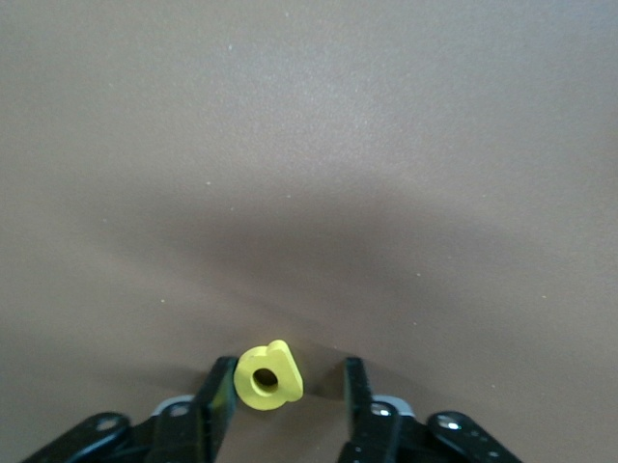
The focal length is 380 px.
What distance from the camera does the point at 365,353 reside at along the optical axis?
0.499 ft

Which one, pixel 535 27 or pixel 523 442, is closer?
pixel 535 27

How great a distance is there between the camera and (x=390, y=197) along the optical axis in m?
0.141

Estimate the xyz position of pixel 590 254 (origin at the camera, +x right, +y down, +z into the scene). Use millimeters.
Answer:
(108, 7, 144)

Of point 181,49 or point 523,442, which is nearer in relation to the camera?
point 181,49

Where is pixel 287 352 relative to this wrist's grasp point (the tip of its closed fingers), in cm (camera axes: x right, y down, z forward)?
(0.1, -1.6, -1.7)

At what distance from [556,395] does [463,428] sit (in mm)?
80

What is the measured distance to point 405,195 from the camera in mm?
141

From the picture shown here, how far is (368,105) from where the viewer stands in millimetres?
136

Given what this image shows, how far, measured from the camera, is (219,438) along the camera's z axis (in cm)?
13.8

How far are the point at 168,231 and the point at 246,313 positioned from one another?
4.4 centimetres

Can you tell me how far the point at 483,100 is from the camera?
0.135 meters

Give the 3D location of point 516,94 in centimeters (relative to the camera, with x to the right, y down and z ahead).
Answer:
(7.4, -5.1, 13.4)

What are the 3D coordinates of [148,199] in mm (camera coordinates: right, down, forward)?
(-62, -14, 142)

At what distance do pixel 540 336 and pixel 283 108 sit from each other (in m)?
0.135

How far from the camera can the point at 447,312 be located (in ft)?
0.488

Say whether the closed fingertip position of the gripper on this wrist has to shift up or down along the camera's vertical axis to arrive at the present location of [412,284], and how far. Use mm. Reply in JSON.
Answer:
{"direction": "up", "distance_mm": 43}

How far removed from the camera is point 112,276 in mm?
147

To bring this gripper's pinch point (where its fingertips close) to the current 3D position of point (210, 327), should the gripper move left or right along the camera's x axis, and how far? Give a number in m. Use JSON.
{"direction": "left", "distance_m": 0.031}

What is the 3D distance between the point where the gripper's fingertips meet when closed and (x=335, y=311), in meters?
0.041

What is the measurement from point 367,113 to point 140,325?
0.122m

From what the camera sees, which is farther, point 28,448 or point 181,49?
point 28,448

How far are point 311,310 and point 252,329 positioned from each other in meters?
0.025

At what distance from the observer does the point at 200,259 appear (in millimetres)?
146

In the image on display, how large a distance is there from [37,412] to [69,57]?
0.145m
